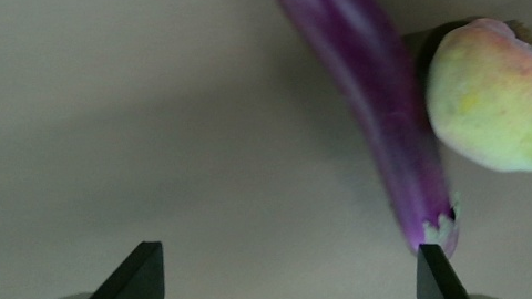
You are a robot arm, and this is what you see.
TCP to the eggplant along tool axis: 55 mm
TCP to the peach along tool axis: 30 mm
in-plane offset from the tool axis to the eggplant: Right 31 mm and up 63 mm
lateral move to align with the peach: Right 96 mm
